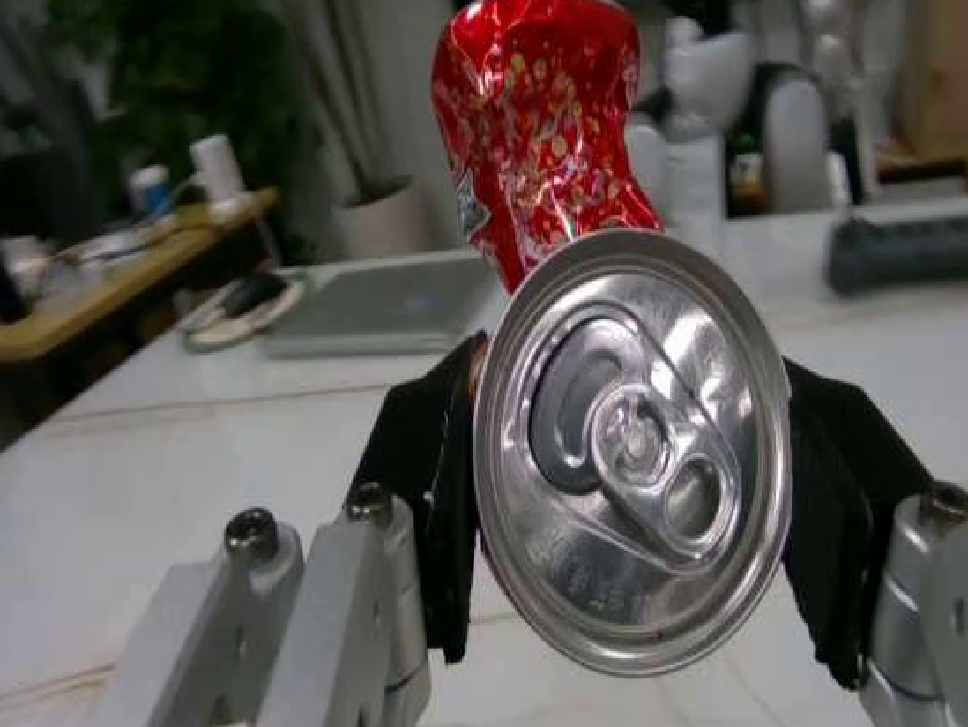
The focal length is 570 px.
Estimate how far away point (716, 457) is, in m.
0.104
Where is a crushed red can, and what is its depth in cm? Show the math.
Location: (540, 113)
Endpoints: (448, 153), (627, 113)
Size in pixels = √((627 - 448)² + (153 - 113)²) = 183 px
Physical size ≈ 4.5 cm
Depth = focal length · physical size / size in pixels = 570 · 4.5 / 183 = 14.0 cm
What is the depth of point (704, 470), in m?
0.105
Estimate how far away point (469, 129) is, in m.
0.135
